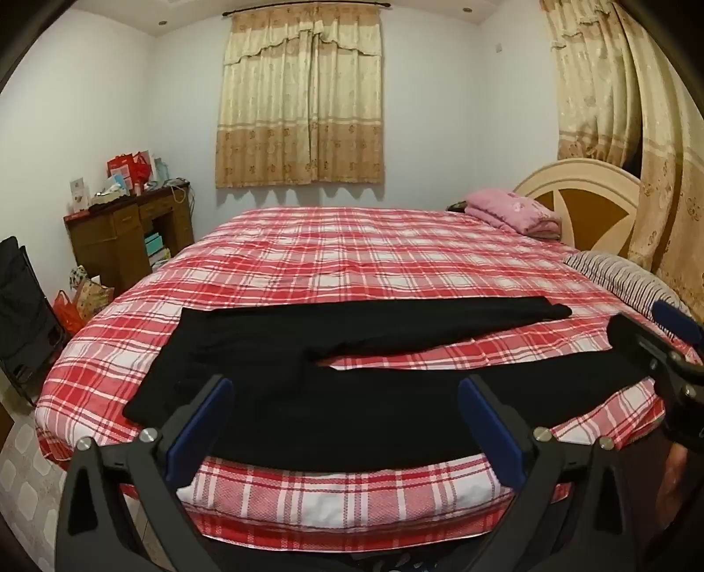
Let me know the depth of the point at <525, 220>.
approximately 1174 mm
How far back from the lens is the point at <183, 265>?
approximately 674 mm
The point at <384, 228> is how far from the camera?
approximately 1130 mm
which one is more distant the point at <365, 320> or the point at <458, 433>
the point at <365, 320>
Please report the distance between the lens and the point at <325, 465>.
approximately 218 mm
Say the depth of the point at <269, 458>.
approximately 222 mm
